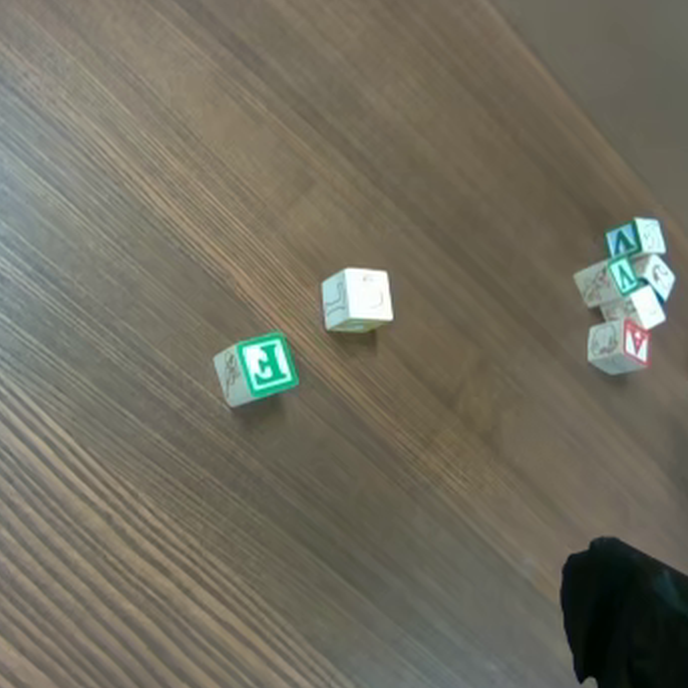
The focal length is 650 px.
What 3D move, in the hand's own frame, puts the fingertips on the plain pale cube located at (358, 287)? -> right: 5.2 cm, down: 6.4 cm, forward: 27.8 cm
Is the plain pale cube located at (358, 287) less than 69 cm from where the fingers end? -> yes
